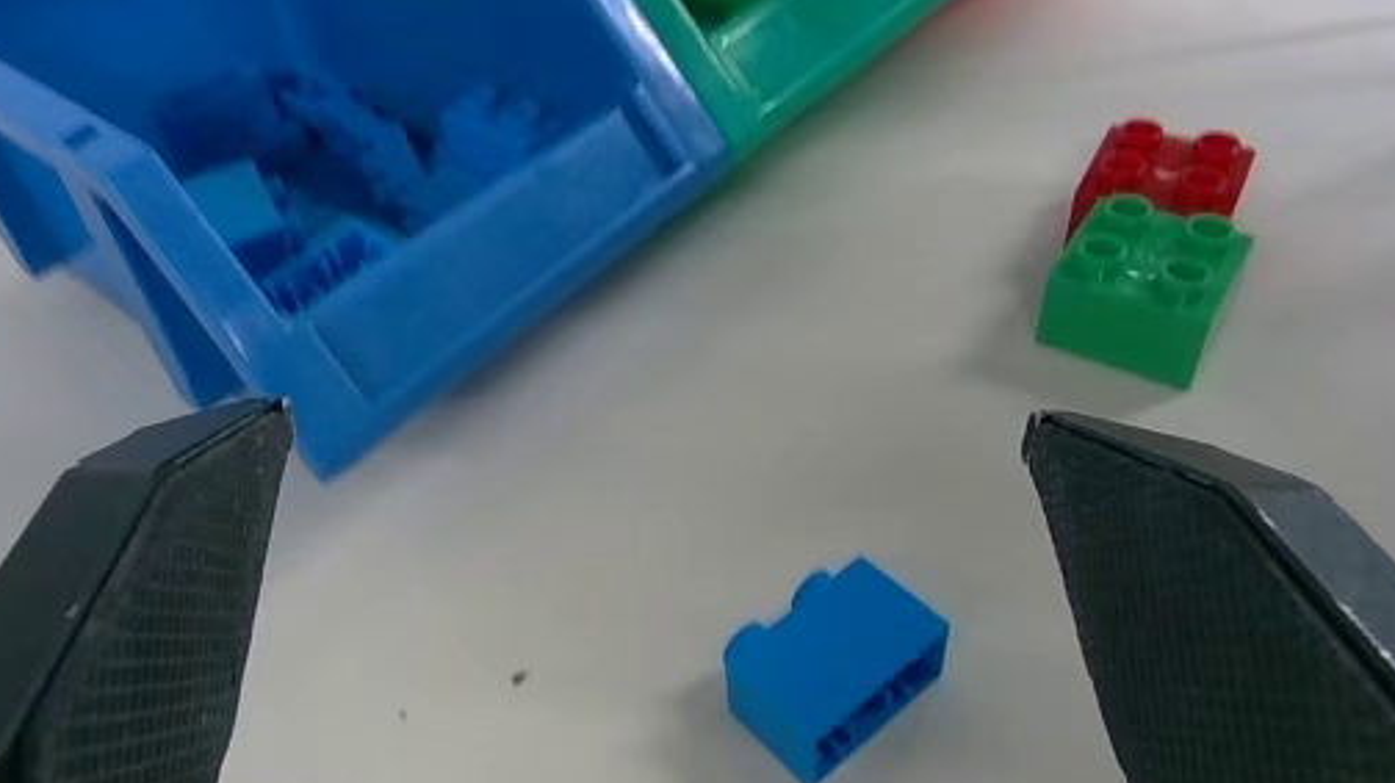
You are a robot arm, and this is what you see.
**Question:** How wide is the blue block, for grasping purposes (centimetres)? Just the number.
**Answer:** 2.4

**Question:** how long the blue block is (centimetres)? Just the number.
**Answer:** 3.5

